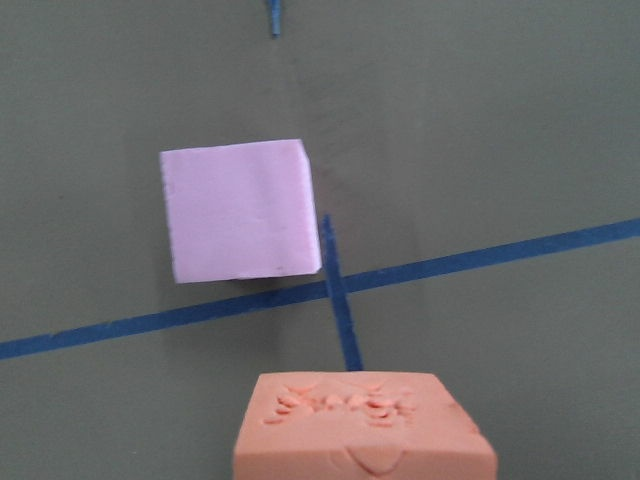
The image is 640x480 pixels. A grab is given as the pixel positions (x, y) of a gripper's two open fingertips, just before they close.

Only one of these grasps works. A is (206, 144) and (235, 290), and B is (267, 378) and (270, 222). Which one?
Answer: A

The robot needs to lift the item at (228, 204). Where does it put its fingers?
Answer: [[167, 223], [338, 207]]

